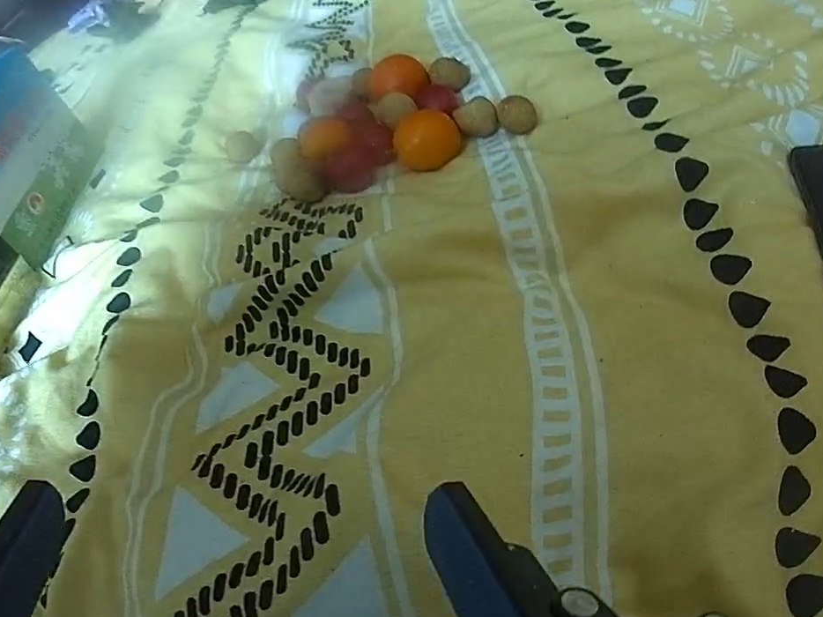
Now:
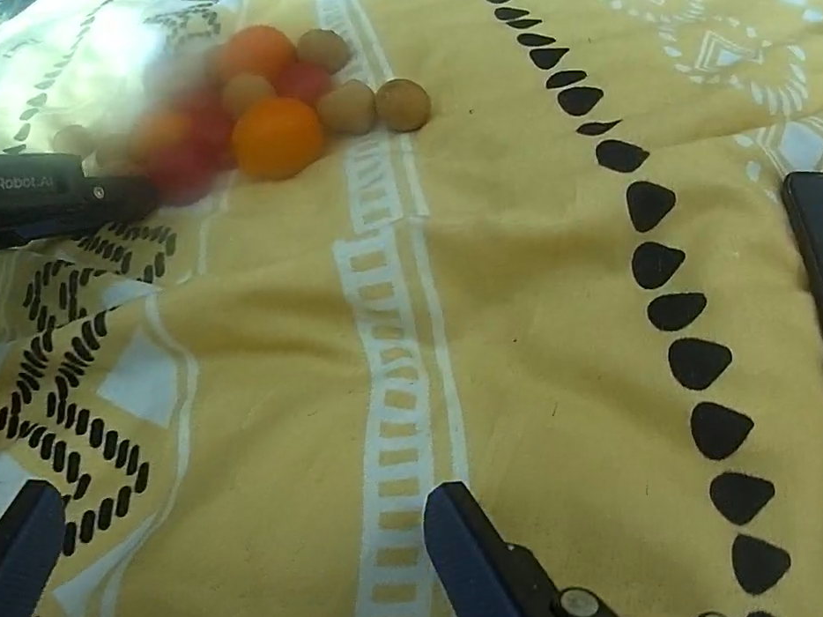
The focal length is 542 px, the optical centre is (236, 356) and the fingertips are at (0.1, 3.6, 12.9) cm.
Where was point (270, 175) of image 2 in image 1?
[423, 167]
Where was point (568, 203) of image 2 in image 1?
[638, 175]
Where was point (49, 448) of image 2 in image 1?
[283, 356]
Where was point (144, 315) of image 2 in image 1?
[364, 254]
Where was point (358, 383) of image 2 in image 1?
[513, 296]
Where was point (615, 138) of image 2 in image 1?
[667, 131]
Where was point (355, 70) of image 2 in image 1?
[476, 89]
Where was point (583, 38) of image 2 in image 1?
[642, 59]
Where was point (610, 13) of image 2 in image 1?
[662, 37]
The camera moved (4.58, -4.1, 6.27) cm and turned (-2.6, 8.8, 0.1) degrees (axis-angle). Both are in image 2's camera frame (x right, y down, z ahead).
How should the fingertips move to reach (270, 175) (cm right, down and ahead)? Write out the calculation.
Match in image 1: (423, 167)
Lens distortion: too large to triangulate
Estimated depth: about 21.3 cm
Right of the camera: about 1.4 cm
Down from the camera: about -7.4 cm
From the fingertips = (right, down, depth) - fingertips = (1.4, -7.4, 21.3) - (0.1, 3.6, 12.9) = (1.3, -11.0, 8.4) cm
If I closed now, would that point be between the fingertips? no
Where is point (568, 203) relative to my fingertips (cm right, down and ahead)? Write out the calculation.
Match in image 1: (638, 175)
Lens distortion: too large to triangulate
Estimated depth: about 13.4 cm
Right of the camera: about 9.9 cm
Down from the camera: about -4.5 cm
From the fingertips = (right, down, depth) - fingertips = (9.9, -4.5, 13.4) - (0.1, 3.6, 12.9) = (9.8, -8.1, 0.5) cm
If I closed now, would that point be between the fingertips? no
